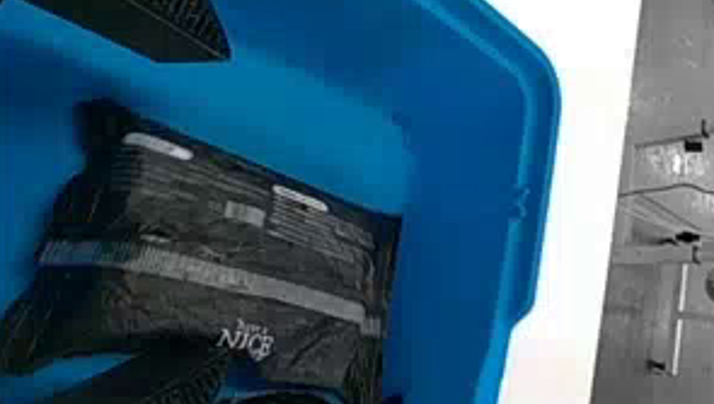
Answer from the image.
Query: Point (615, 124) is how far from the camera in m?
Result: It's about 0.405 metres away.
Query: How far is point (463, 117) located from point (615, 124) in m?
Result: Looks like 0.216 metres.
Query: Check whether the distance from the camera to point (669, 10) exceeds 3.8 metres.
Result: No.
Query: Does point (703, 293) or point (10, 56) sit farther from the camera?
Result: Looks like point (703, 293).
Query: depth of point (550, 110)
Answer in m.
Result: About 0.236 metres from the camera.
